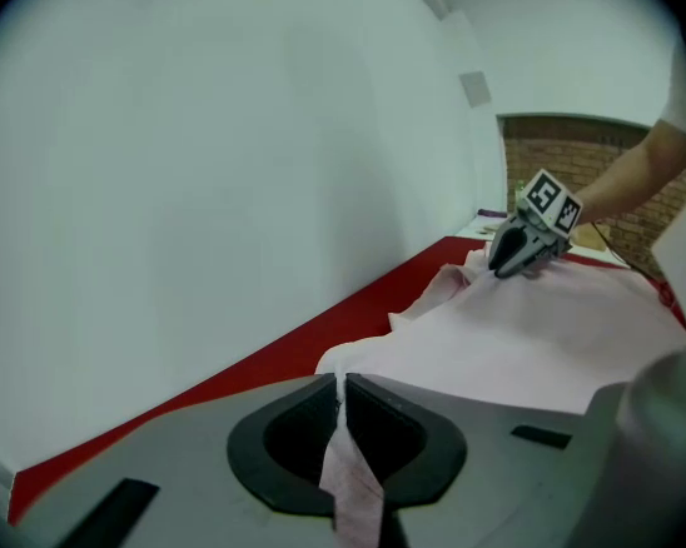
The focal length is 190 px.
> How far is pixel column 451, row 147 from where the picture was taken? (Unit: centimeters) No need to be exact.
63 centimeters
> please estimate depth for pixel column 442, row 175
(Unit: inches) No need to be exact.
23 inches
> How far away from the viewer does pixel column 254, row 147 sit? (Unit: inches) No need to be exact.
8 inches
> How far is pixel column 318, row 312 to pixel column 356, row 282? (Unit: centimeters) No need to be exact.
9 centimeters
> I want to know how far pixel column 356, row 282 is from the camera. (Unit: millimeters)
350 millimeters
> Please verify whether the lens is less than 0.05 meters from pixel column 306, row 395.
No
